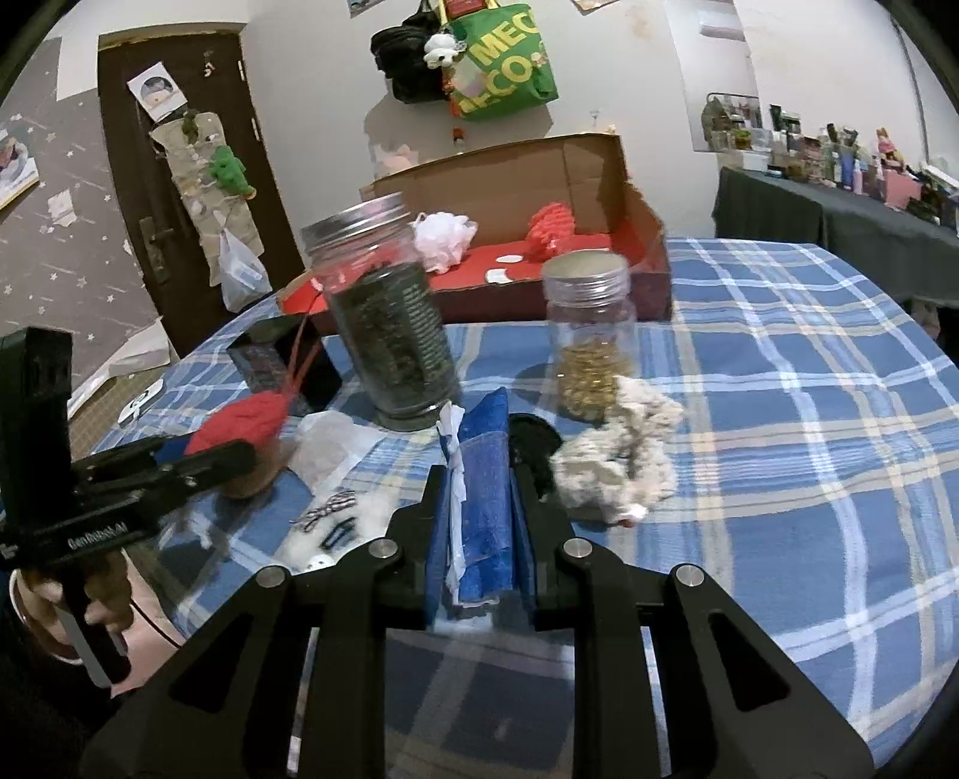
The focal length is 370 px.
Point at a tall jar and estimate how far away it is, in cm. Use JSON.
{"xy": [367, 263], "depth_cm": 16.2}
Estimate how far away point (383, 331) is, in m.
0.180
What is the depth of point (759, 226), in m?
0.714
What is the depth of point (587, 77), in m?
0.873
